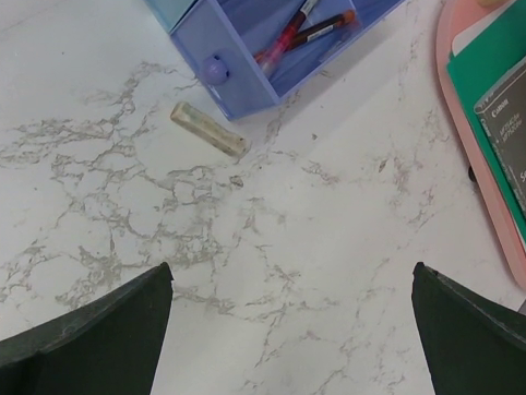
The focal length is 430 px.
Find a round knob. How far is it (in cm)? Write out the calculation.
Pixel: (214, 70)
Edge pixels: (203, 61), (224, 82)
Apparent size = √((224 - 203)² + (82 - 61)²) = 30 px
Real size ≈ 1.9 cm
Distance = focal length · real size / apparent size = 430 · 1.9 / 30 = 27.2 cm
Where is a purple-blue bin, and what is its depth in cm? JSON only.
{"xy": [265, 3], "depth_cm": 33.4}
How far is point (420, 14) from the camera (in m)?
0.427
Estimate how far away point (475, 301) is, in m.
0.106
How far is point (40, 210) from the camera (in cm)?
26.5
